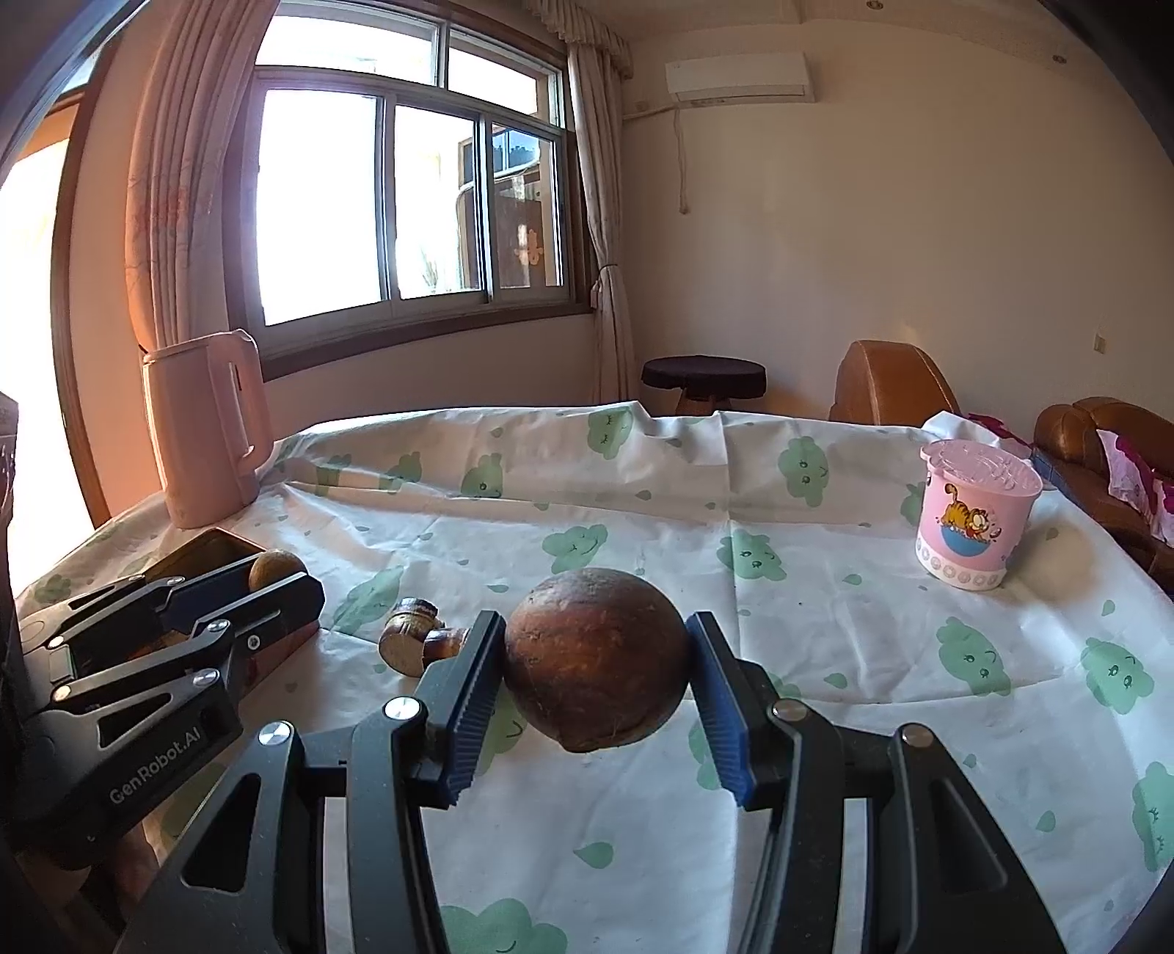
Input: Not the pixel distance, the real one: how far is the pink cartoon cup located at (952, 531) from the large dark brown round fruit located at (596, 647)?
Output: About 28.2 centimetres
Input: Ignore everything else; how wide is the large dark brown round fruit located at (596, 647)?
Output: About 4.3 centimetres
